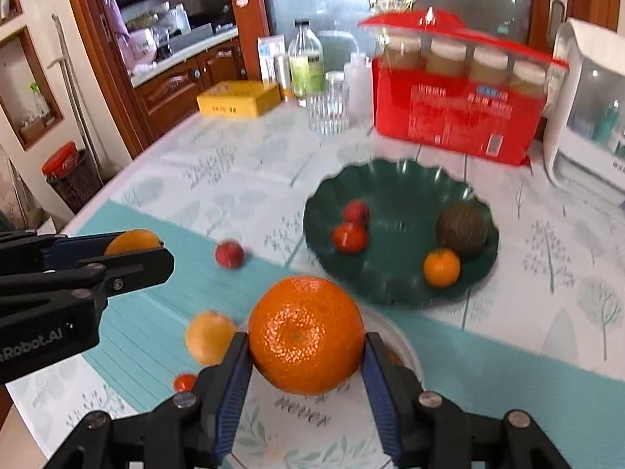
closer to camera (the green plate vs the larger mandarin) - the larger mandarin
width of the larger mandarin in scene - 4.4 cm
